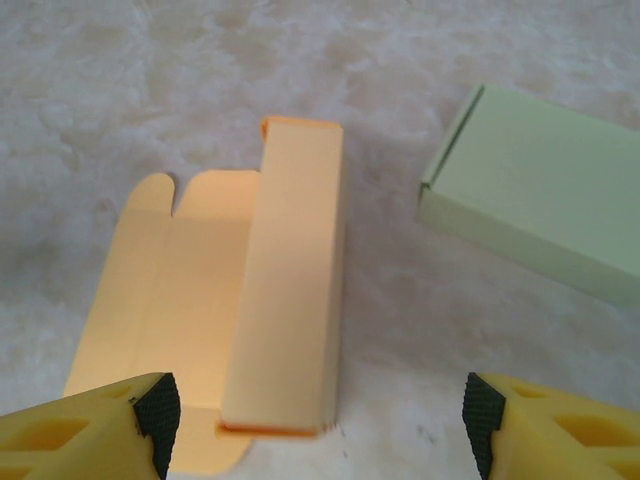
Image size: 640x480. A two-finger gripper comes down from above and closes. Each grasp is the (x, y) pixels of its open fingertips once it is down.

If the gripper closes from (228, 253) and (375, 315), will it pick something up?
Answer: Yes

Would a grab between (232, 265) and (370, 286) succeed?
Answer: Yes

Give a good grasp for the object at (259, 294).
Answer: [[240, 272], [358, 276]]

